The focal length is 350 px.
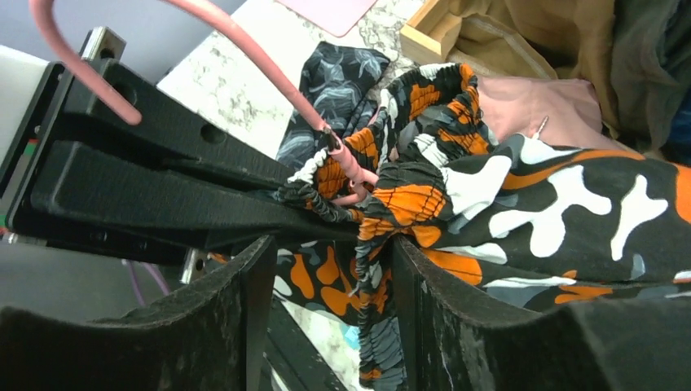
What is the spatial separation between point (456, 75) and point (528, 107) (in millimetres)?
213

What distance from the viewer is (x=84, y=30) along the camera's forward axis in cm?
56.3

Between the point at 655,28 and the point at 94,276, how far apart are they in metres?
0.742

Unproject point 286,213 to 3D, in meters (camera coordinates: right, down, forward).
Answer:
(-0.026, 0.007, 0.148)

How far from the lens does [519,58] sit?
0.430 metres

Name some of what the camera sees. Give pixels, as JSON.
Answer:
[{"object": "hanger", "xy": [269, 73]}, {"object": "shorts", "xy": [530, 195]}]

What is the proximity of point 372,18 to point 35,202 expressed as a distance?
0.582 metres

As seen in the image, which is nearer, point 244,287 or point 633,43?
point 244,287

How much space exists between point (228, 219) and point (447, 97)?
0.124 metres

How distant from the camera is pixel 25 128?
11.1 centimetres

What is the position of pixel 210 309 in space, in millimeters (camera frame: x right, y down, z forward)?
(-35, 28, 89)

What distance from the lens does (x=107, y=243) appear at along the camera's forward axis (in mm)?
129

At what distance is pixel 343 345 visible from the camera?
0.460m

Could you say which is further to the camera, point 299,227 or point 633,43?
point 633,43

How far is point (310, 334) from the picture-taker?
0.474 metres

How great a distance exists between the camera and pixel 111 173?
111 millimetres

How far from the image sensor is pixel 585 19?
27.4cm

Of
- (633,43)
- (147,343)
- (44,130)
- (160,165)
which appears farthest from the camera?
(633,43)
